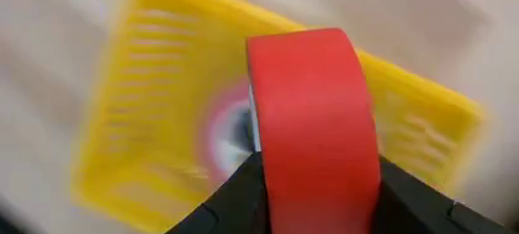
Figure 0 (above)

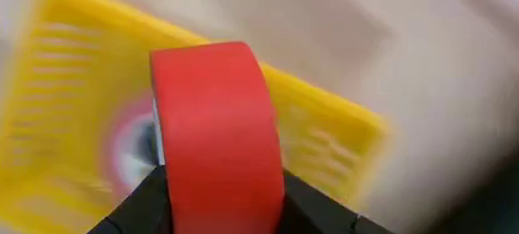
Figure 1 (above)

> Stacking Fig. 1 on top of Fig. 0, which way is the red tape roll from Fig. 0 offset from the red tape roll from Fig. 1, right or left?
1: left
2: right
2
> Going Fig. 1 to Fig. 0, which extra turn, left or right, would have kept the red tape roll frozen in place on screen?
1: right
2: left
1
